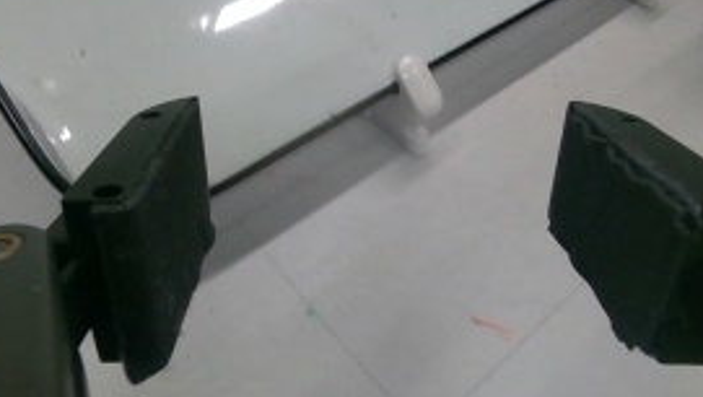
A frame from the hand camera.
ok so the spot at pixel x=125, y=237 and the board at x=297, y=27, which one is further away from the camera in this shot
the board at x=297, y=27
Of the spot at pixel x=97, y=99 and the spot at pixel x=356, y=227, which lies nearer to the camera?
the spot at pixel x=97, y=99
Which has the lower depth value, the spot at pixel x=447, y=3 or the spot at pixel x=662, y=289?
the spot at pixel x=662, y=289
